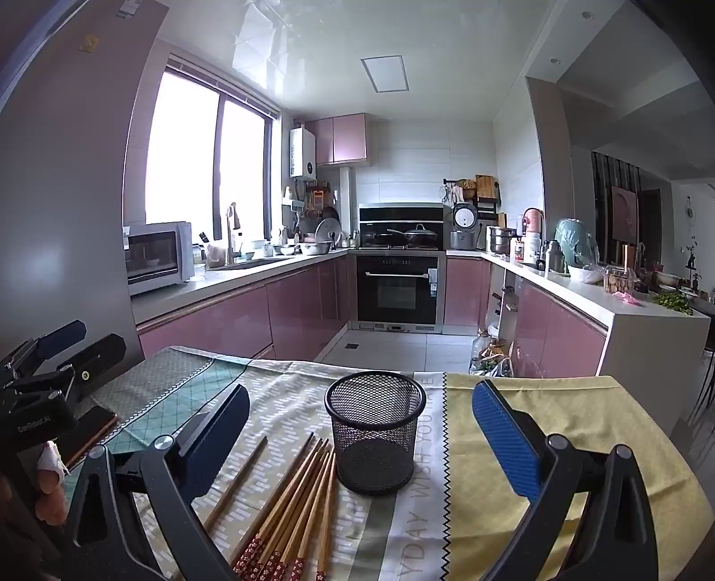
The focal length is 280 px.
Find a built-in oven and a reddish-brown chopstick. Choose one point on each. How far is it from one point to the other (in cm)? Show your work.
Built-in oven: pixel (401, 285), depth ≈ 249.6 cm
Reddish-brown chopstick: pixel (262, 515), depth ≈ 18.7 cm
Gap in the image plane ≈ 62.9 cm
Depth gap = 249.6 - 18.7 = 230.9 cm
Distance = √(gap in the image plane² + depth gap²) = √(62.9² + 230.9²) = 239.3 cm
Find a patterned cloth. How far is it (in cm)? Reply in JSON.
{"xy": [447, 525], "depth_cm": 17.5}
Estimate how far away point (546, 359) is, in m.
0.88
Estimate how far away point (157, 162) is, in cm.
110.5
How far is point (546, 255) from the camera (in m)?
1.14
